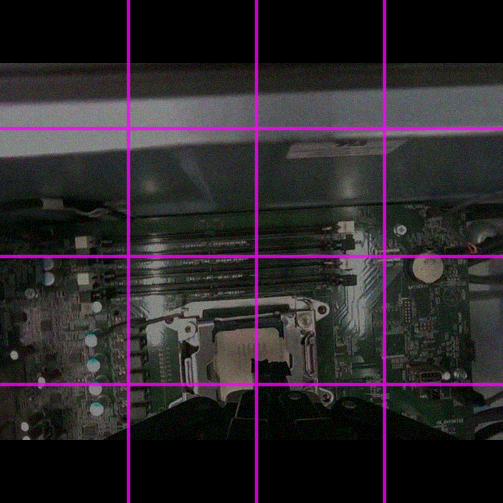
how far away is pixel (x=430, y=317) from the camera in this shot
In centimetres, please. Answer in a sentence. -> From where the picture was taken, pixel (x=430, y=317) is about 20.0 cm away.
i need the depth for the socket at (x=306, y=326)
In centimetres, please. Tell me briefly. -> The socket at (x=306, y=326) sits 19.0 cm from the camera.
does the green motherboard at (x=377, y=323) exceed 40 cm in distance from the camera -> No.
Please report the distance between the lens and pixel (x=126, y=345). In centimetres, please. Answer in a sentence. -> Relative to the camera, pixel (x=126, y=345) sits at a depth of 18.6 cm.
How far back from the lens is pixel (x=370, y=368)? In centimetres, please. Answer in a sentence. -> The distance from the camera to pixel (x=370, y=368) comes out to 19.9 cm.
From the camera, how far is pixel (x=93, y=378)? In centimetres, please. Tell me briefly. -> The distance from the camera to pixel (x=93, y=378) is 19.2 cm.
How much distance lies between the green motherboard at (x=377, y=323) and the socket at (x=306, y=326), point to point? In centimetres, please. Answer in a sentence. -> The real-world distance between the green motherboard at (x=377, y=323) and the socket at (x=306, y=326) is approximately 4.8 cm.
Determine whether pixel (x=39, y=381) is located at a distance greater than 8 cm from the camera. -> Yes.
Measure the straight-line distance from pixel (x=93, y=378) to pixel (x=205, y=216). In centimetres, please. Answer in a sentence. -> The vector from pixel (x=93, y=378) to pixel (x=205, y=216) has a length of 12.3 cm.
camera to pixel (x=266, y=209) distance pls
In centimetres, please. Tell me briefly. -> The z-distance from the camera to pixel (x=266, y=209) is 19.1 cm.
